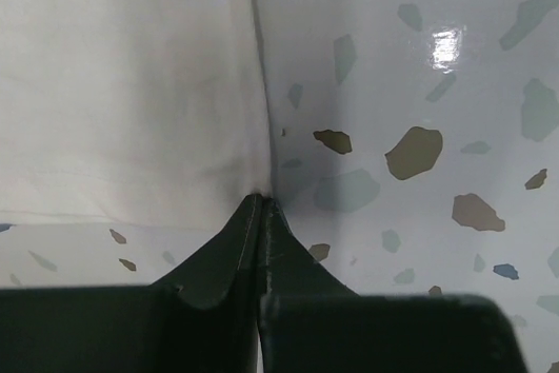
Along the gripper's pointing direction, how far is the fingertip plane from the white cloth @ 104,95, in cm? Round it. 2
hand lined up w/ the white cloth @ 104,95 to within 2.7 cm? No.
